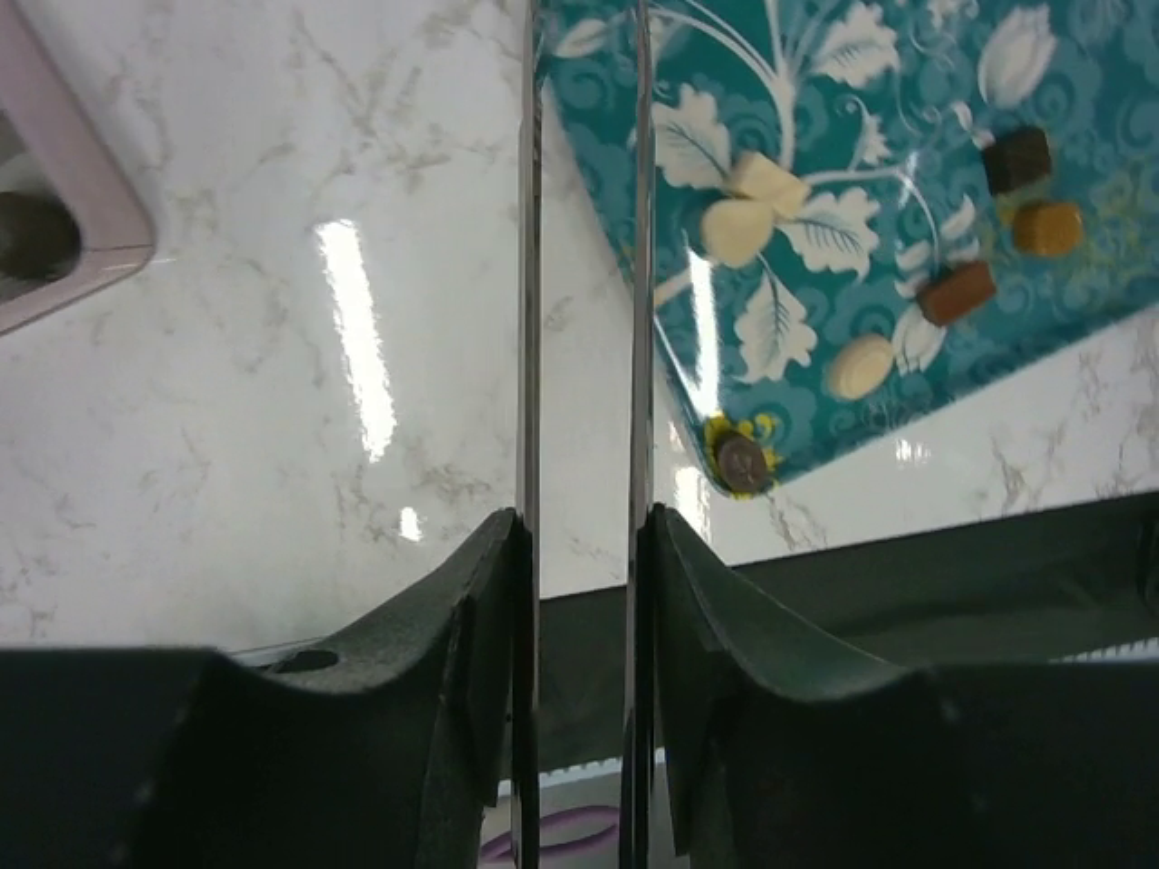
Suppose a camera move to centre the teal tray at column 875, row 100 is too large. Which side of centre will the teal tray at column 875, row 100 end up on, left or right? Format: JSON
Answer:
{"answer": "left"}
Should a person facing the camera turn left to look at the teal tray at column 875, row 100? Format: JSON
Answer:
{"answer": "yes"}
